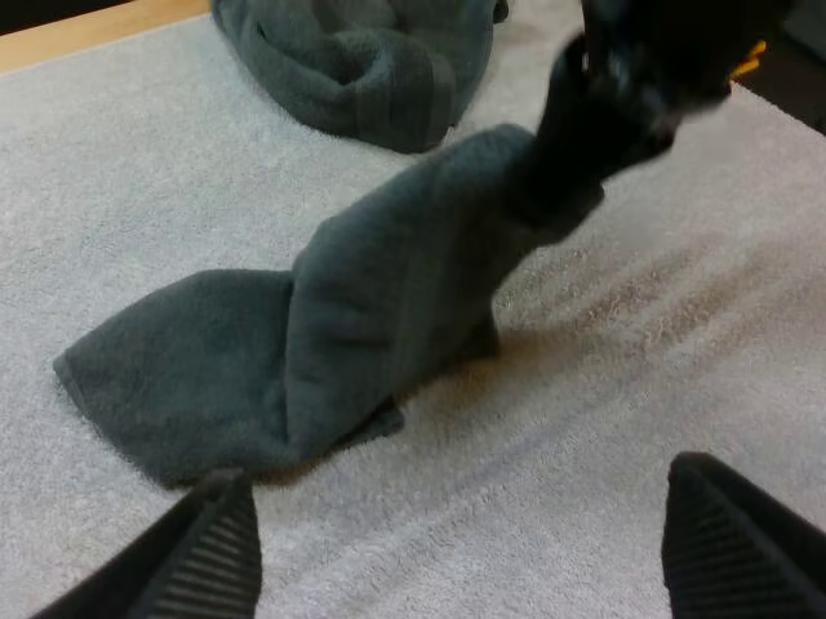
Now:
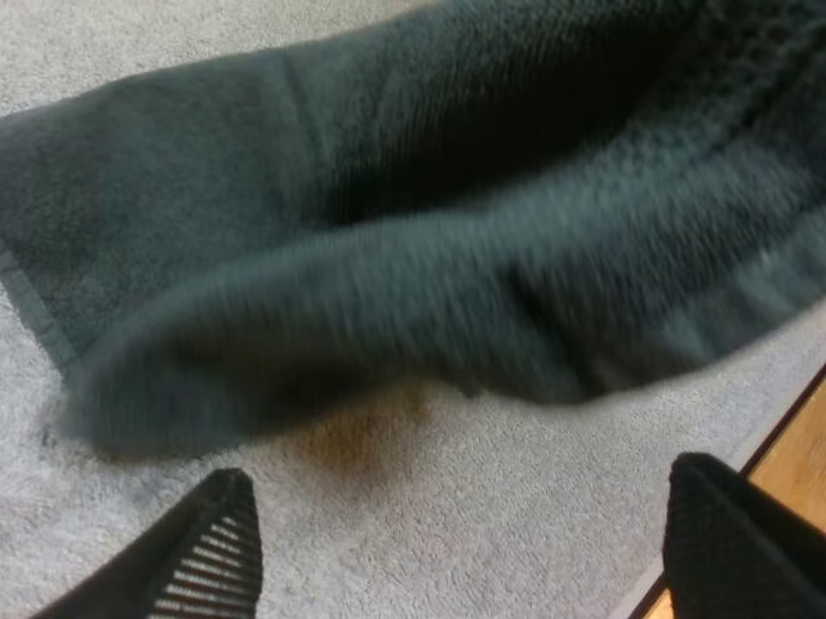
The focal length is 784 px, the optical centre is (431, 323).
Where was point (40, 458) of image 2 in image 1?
[286, 537]
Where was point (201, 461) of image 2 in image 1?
[392, 533]
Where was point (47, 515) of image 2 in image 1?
[292, 575]
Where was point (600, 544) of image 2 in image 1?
hidden
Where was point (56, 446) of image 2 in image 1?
[295, 529]
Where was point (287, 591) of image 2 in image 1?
out of view
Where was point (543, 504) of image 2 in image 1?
hidden
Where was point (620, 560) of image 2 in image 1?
hidden
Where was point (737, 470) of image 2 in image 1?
out of view
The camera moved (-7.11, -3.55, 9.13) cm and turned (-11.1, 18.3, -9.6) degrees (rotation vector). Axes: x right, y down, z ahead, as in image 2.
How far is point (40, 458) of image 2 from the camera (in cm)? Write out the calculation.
Same point in image 1: (286, 537)
Lens distortion: small
Without the rotation = (286, 537) rotated by (11.1, -18.3, 9.6) degrees = (-15, 344)
Parallax in y = 344 - 458 = -114 px
Pixels from centre = 344 - 323 = 21 px
Depth = (focal length * move down - pixels from centre * move ahead) / parallax = (784 * (-3.55) - 21 * 9.13) / (-114) = (-2783.2 - 191.73) / (-114) = -2974.93 / (-114) = 26.1 cm
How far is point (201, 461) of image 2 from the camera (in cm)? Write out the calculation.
Same point in image 1: (392, 533)
Lens distortion: small
Without the rotation = (392, 533) rotated by (11.1, -18.3, 9.6) degrees = (110, 354)
Parallax in y = 354 - 461 = -107 px
Pixels from centre = 354 - 323 = 31 px
Depth = (focal length * move down - pixels from centre * move ahead) / parallax = (784 * (-3.55) - 31 * 9.13) / (-107) = (-2783.2 - 283.03) / (-107) = -3066.23 / (-107) = 28.7 cm
